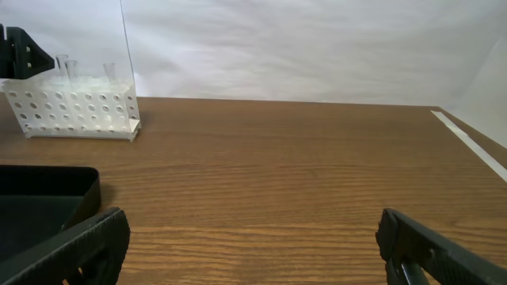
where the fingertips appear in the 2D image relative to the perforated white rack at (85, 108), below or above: below
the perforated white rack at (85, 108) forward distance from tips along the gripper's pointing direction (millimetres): 324
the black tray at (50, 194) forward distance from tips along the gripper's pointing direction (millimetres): 182
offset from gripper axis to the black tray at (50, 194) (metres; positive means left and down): 0.263, 0.138
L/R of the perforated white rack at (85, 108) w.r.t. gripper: left
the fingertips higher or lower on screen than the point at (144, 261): higher
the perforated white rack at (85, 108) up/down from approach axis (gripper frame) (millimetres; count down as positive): 74
